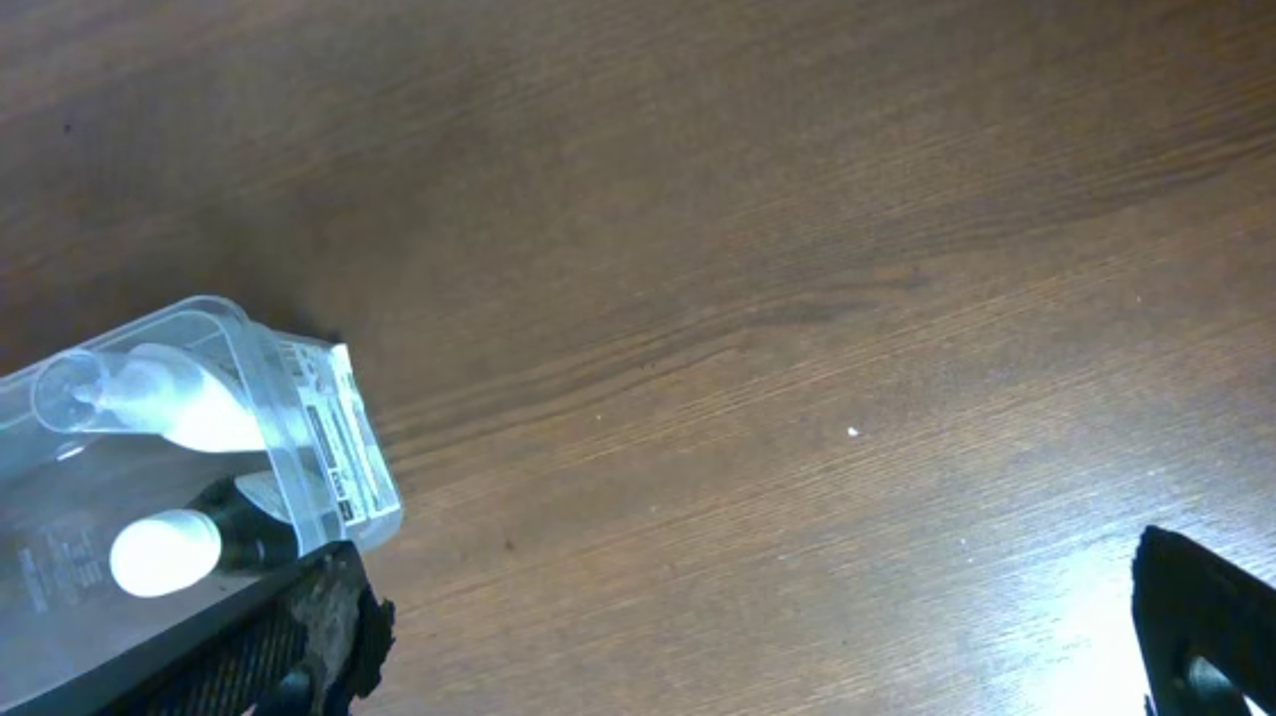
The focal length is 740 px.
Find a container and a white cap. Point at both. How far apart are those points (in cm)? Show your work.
Container: at (87, 483), depth: about 40.1 cm
White cap: at (169, 544), depth: about 28.4 cm
Difference in the image plane: about 13.3 cm
Depth difference = 40.1 - 28.4 = 11.7 cm
Distance = sqrt(difference in the image plane^2 + depth difference^2) = sqrt(13.3^2 + 11.7^2) = 17.7 cm
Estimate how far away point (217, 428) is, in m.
0.320
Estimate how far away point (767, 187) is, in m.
0.401
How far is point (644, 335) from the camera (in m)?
0.395
